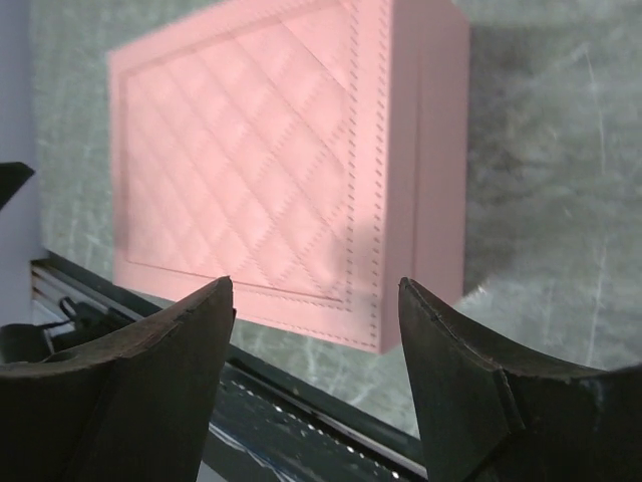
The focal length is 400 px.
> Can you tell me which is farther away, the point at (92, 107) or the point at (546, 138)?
Probably the point at (92, 107).
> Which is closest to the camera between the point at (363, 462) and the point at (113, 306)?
Should be the point at (363, 462).
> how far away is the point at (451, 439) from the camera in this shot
83 millimetres, roughly.
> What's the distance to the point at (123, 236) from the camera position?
Its depth is about 286 millimetres.
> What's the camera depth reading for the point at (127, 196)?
279 millimetres or so.
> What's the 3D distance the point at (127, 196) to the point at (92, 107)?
approx 330 millimetres
